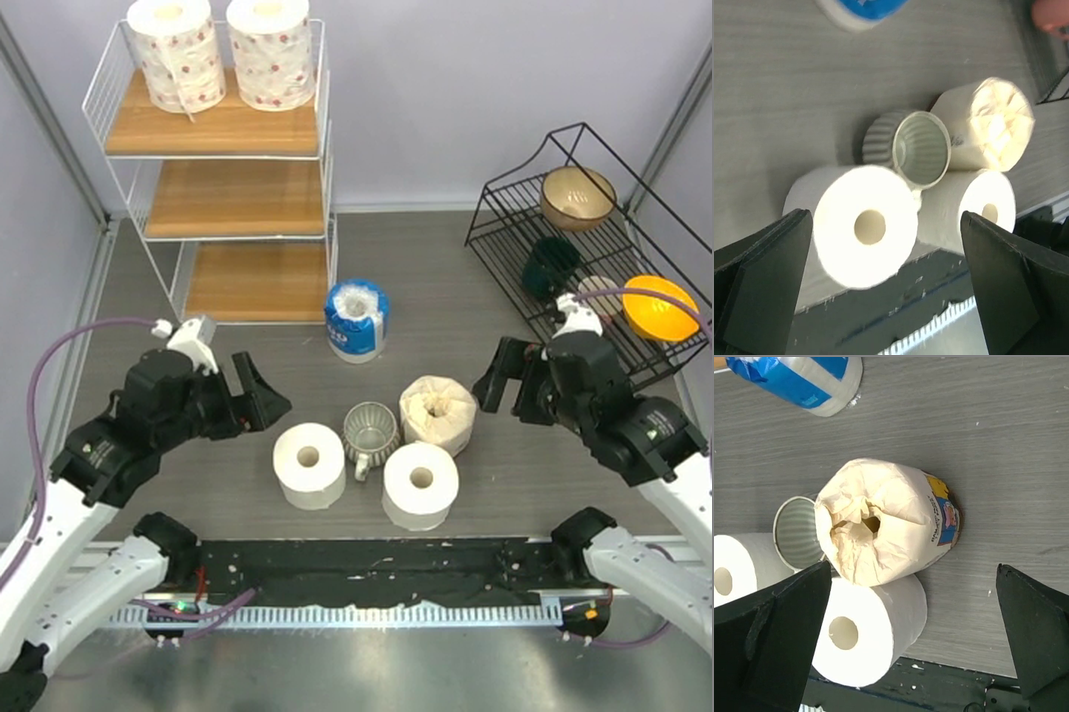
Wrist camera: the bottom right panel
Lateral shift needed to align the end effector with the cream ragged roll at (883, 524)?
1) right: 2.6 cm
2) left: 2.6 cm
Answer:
2) left: 2.6 cm
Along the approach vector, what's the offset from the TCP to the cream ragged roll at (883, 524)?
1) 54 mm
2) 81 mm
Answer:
2) 81 mm
